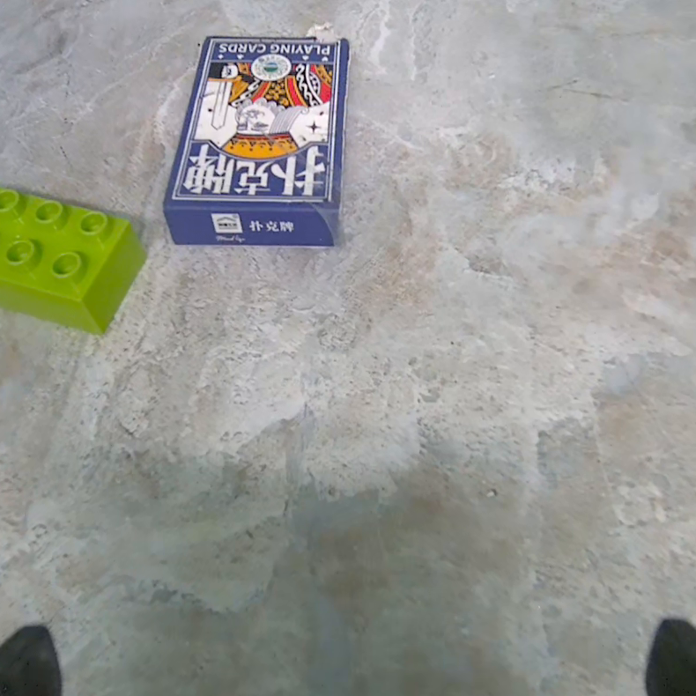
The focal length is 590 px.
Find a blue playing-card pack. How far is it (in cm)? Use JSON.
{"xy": [259, 159], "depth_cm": 21.5}
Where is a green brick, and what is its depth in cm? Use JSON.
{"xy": [48, 259], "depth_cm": 19.4}
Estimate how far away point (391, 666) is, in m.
0.146
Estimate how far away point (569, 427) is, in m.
0.177
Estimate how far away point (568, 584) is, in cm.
15.5
